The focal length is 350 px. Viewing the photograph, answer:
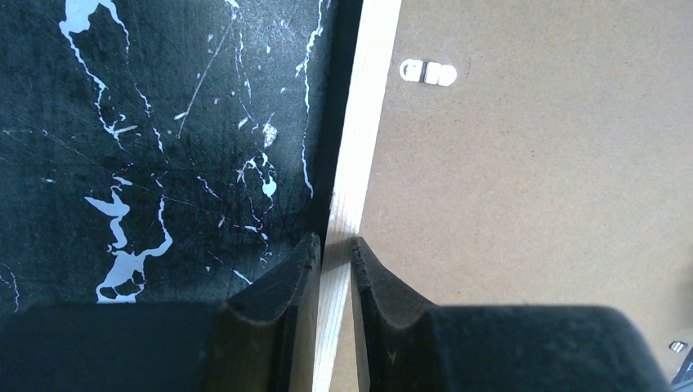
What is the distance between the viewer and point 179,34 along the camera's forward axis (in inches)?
4.48

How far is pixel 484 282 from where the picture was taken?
0.669ft

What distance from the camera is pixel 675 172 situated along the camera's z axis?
0.712 feet

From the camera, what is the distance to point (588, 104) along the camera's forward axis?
0.584 ft

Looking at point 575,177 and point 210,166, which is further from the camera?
point 575,177

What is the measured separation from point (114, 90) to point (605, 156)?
23.6 centimetres

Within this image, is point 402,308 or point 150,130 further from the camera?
point 150,130

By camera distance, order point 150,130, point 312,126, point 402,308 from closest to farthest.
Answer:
point 402,308 < point 150,130 < point 312,126

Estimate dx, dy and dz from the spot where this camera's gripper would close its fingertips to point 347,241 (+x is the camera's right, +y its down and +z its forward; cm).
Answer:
(0.6, 0.0, 0.3)

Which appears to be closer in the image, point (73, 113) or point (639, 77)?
point (73, 113)

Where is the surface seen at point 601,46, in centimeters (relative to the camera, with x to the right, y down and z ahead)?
(12.5, -7.3, 16.7)

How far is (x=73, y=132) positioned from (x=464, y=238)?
17.4cm

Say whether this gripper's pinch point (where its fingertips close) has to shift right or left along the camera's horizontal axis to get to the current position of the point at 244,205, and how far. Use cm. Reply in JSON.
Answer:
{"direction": "left", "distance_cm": 3.7}

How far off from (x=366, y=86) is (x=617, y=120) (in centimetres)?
15.1

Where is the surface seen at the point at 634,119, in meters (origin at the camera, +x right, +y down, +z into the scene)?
(0.162, -0.044, 0.191)

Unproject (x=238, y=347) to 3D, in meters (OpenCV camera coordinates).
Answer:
(-0.012, 0.017, 0.041)

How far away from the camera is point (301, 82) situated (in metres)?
0.14

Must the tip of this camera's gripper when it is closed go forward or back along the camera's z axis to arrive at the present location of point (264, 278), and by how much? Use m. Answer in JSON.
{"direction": "back", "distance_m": 0.055}

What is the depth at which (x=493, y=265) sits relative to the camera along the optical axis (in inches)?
7.90

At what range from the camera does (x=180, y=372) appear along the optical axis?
29mm

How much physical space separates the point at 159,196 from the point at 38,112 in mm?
43

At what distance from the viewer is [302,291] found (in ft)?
0.28

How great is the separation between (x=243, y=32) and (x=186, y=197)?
2.49 inches

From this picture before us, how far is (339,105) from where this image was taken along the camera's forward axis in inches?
5.31

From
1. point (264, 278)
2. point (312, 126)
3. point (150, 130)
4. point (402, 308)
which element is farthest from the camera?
point (312, 126)

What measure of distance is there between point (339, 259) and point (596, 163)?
15.7 cm

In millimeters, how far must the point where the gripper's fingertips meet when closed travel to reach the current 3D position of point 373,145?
43
